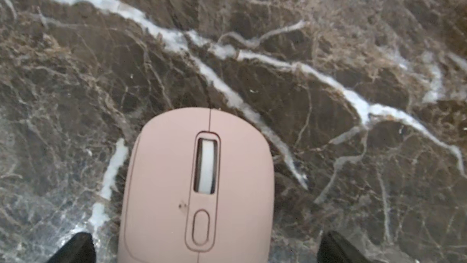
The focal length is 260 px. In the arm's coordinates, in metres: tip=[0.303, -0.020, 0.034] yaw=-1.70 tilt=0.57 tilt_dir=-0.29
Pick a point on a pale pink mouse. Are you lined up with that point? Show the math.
Pale pink mouse: at (198, 210)
Going straight down, the gripper lands at: (204, 247)
Error right in the picture ≈ -0.003 m
Error up in the picture ≈ 0.014 m
Picture right, in the arm's axes = (cos(yaw), sin(yaw)) = (cos(-1.70), sin(-1.70)) = (-0.129, -0.992)
Picture up, in the arm's axes = (-sin(yaw), cos(yaw)) = (0.992, -0.129)
Move = error right · picture right + error up · picture up = -0.003 · (-0.129, -0.992) + 0.014 · (0.992, -0.129) = (0.014, 0.001) m
Target = tip + move = (0.303, -0.020) + (0.014, 0.001) = (0.317, -0.019) m
Distance to move = √(0.014² + 0.001²) = 0.014 m
Lined up (within 0.02 m)? 0.014 < 0.02, so yes
